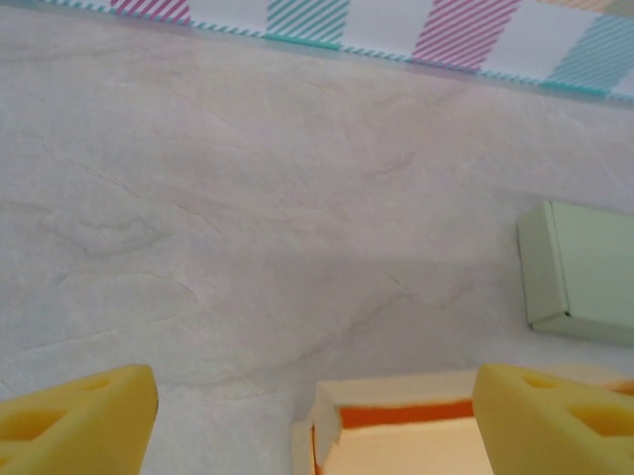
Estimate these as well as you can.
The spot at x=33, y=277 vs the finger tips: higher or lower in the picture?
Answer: higher
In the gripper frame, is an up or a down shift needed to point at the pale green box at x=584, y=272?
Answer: down
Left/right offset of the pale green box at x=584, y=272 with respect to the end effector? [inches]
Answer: right by 8.5 in
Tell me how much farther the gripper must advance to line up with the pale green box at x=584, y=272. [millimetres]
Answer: 192 mm
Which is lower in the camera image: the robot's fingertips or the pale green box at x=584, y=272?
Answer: the robot's fingertips
